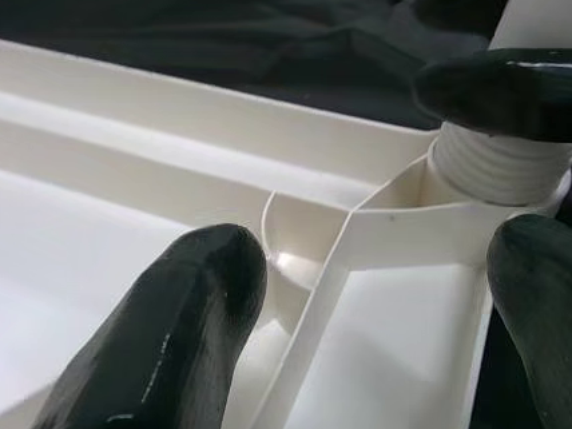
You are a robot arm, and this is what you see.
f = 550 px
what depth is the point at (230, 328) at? 0.086m or so.
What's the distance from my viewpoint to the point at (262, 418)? The camera is 0.157m from the point at (262, 418).
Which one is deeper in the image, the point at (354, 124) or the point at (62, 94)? The point at (62, 94), it's more distant.
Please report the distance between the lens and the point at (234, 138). Looks like 0.247m.
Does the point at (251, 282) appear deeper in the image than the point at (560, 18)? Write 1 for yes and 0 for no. 0
